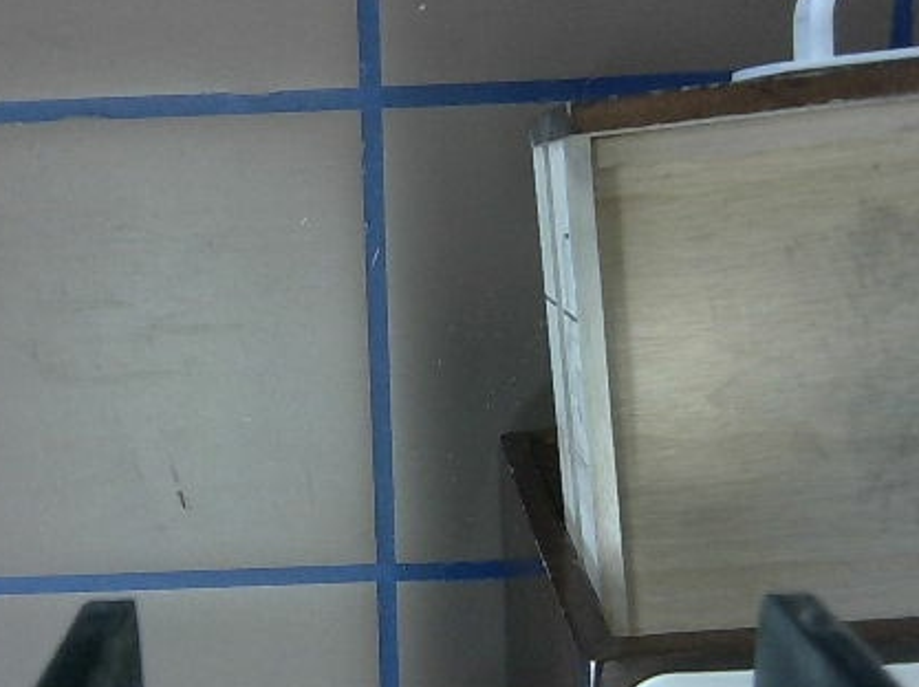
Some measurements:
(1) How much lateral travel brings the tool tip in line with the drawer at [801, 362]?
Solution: Right: 13.7 cm.
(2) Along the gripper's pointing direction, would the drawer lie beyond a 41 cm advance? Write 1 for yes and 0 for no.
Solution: 0
